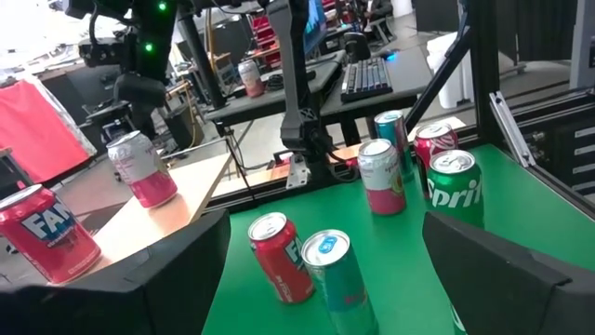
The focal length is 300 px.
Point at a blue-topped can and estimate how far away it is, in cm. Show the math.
Position in the image: (327, 250)
Edges: (321, 292), (361, 278)
Size in pixels = sqrt((361 - 321)**2 + (292 - 278)**2) = 42 px
Actual size ~ 4.5 cm
Distance from the camera = focal length * actual size / size in pixels = 300 * 4.5 / 42 = 32.1 cm
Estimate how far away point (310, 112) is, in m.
0.64
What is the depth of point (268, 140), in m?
3.38
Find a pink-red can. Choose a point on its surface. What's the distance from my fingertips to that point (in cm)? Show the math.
Where the fingertips would meet: pixel (328, 223), depth ~ 11.0 cm
Pink-red can: pixel (133, 154), depth ~ 47.2 cm
Ahead = object depth - fingertip depth = 47.2 - 11.0 = 36.2 cm
Right of the fingertips ~ -27.3 cm
Down from the fingertips ~ -4.3 cm
Distance = sqrt(ahead**2 + right**2 + down**2) = sqrt(36.2**2 + (-27.3)**2 + (-4.3)**2) = 45.5 cm
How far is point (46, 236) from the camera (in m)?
0.36
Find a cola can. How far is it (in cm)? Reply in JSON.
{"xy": [42, 229], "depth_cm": 35.5}
